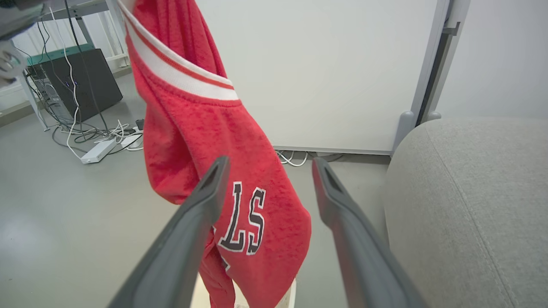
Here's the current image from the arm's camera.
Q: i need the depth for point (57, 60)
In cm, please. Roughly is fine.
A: About 131 centimeters
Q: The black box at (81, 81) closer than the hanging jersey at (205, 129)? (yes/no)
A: No
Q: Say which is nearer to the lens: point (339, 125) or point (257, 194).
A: Point (257, 194)
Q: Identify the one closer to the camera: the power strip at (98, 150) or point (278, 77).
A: Point (278, 77)
